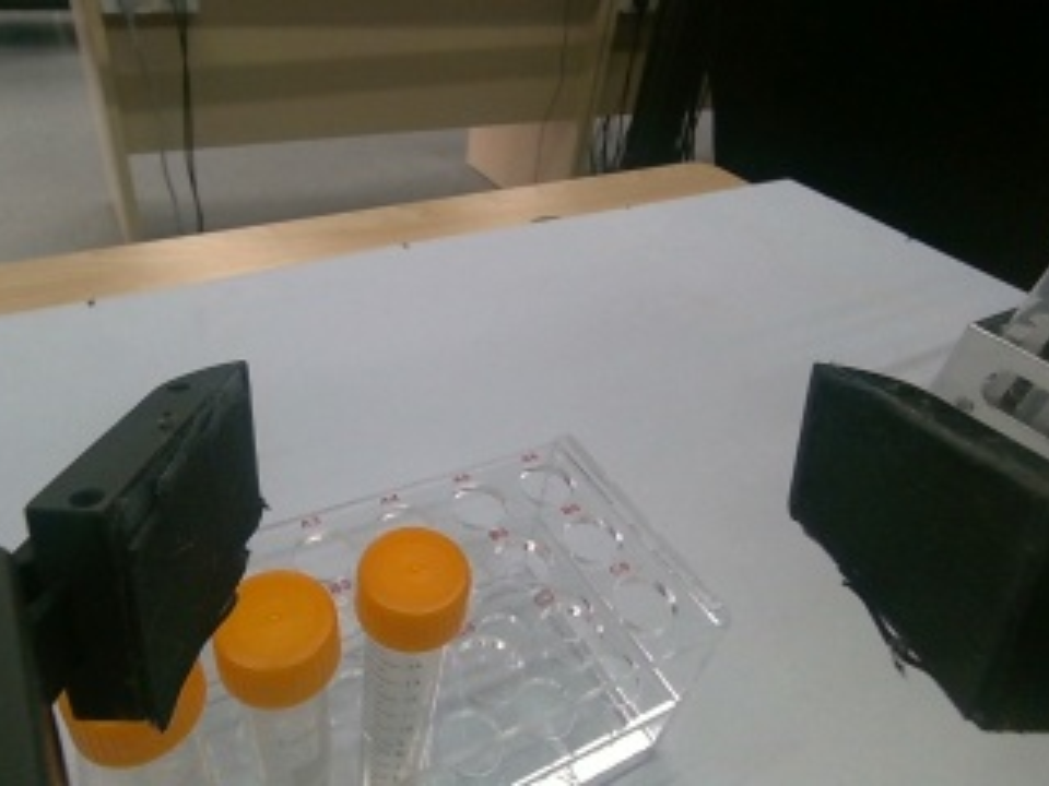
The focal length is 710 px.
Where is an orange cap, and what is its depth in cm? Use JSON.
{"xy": [414, 571], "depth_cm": 12.9}
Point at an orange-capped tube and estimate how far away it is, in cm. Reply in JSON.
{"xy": [277, 646], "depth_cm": 11.7}
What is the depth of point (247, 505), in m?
0.09
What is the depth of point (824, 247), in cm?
54.9
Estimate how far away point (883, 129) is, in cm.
116.5
